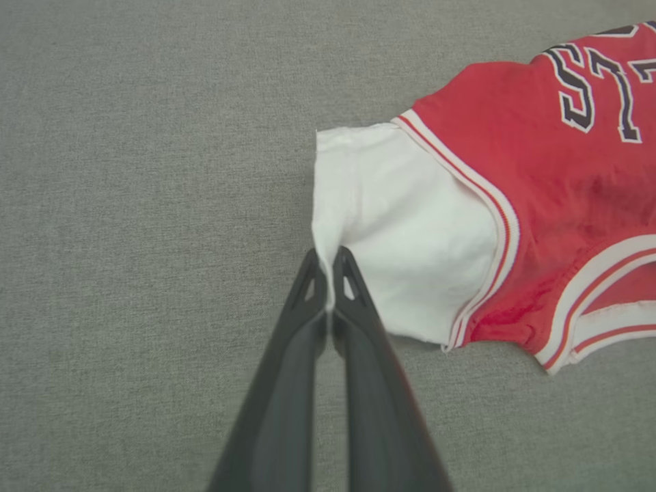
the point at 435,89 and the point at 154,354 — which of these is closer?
the point at 154,354

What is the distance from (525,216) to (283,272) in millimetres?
134

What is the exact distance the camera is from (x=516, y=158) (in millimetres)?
187

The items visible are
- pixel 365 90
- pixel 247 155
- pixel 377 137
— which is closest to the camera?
pixel 377 137

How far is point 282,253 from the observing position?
20.0cm

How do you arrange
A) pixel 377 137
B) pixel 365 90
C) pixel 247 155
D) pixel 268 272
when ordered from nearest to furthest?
pixel 377 137, pixel 268 272, pixel 247 155, pixel 365 90

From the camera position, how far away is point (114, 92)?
0.230 metres

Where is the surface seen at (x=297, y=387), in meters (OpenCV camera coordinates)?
(-0.006, 0.027, 0.064)

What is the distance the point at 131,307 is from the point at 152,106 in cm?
14.2

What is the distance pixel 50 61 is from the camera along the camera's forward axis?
0.241 m

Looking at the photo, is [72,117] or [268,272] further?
[72,117]

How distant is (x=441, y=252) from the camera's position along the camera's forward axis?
0.506 ft

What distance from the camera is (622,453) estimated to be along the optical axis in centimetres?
19.2

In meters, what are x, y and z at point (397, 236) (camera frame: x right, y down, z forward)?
(0.031, -0.005, 0.149)

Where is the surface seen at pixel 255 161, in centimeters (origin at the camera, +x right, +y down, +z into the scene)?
(-4.8, -5.6, 21.7)

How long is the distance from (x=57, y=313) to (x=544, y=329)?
27.9 cm

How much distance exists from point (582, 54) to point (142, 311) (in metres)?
0.308

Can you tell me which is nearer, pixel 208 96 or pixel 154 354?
pixel 154 354

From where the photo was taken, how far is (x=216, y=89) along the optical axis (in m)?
0.235

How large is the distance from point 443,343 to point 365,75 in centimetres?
19.8

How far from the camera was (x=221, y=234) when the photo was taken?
20.1 cm

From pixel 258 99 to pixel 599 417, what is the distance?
0.296 metres

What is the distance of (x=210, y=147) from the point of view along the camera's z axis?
0.218 m
